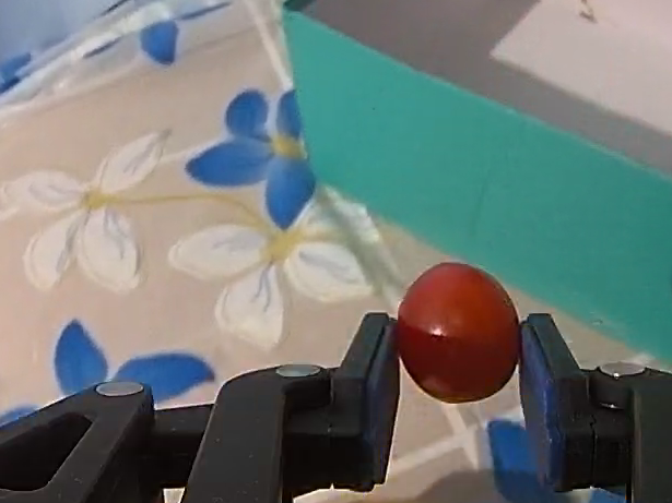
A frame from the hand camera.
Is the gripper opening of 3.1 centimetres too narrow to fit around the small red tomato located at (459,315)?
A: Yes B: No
B: No
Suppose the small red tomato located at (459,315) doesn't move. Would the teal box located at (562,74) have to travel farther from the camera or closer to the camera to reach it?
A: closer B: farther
A: closer
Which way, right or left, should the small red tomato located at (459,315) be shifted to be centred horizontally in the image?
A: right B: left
B: left
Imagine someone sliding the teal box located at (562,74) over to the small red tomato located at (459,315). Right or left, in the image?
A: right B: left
B: left
